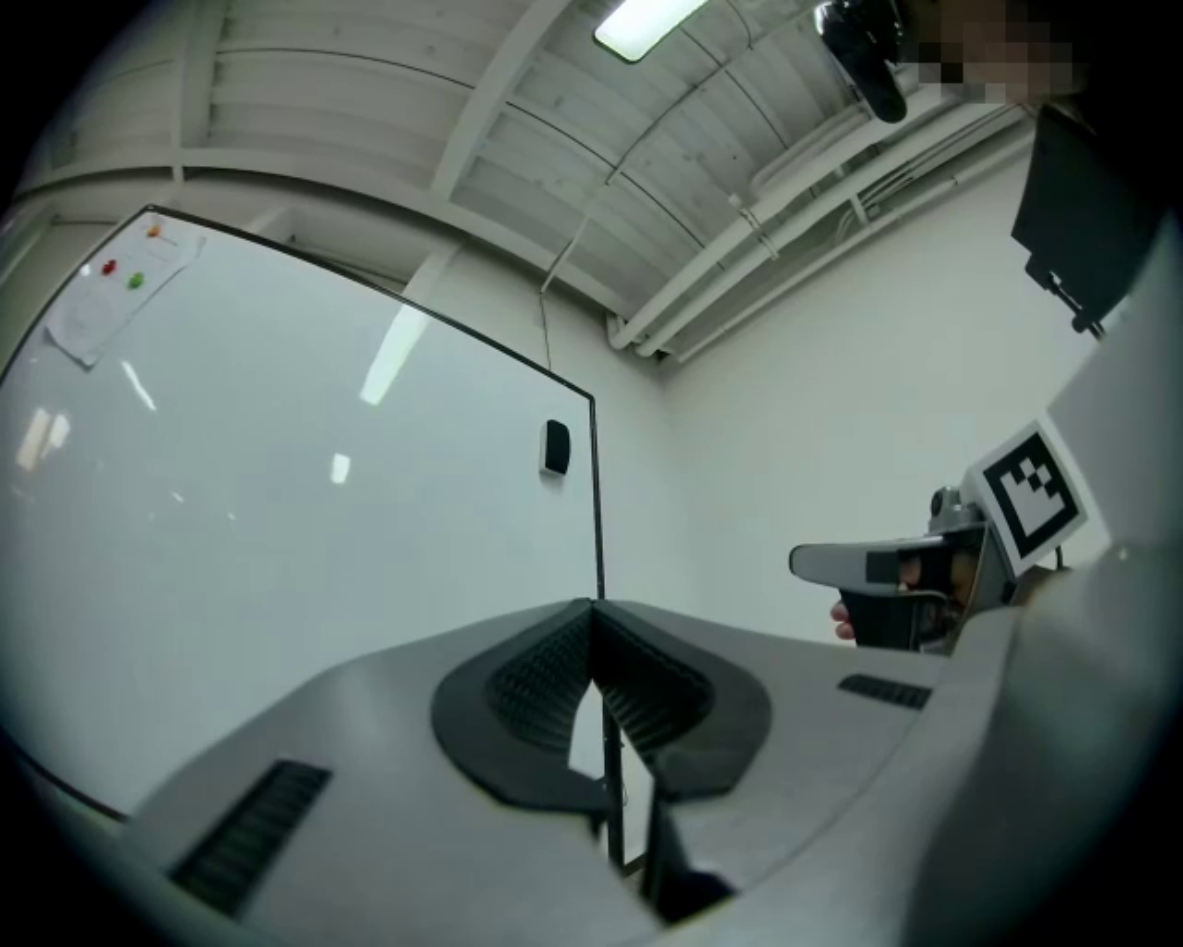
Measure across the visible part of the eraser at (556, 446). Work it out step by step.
Real span ~ 11.5 cm
Opposite edges: (556, 420), (556, 474)
Apparent span = 474 - 420 = 54 px
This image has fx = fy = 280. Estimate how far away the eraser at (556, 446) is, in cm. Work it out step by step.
Depth = focal length * real span / apparent span = 280 * 11.5 / 54 = 59.6 cm
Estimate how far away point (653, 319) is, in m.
1.44
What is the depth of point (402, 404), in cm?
38.7
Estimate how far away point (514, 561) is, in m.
0.44
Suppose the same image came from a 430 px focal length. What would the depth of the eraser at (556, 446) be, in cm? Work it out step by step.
Depth = focal length * real span / apparent span = 430 * 11.5 / 54 = 91.6 cm
